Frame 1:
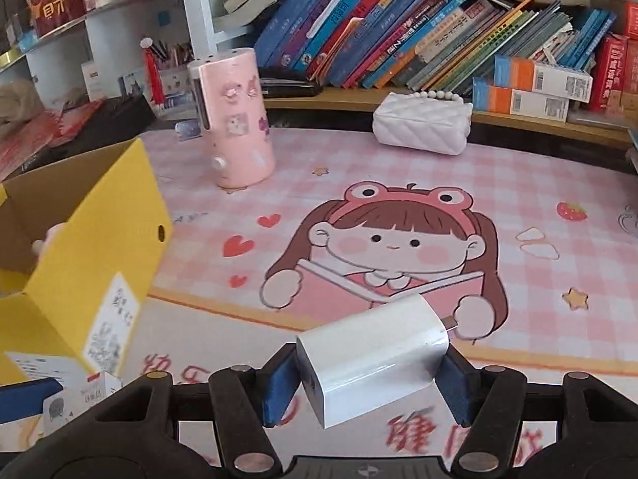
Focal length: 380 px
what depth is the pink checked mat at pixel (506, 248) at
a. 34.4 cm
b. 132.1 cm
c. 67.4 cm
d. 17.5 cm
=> a
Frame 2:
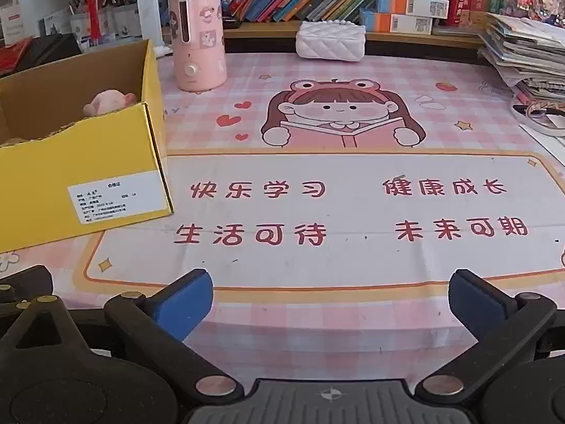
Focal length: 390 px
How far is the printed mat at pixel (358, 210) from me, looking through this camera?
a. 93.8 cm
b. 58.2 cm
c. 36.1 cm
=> c
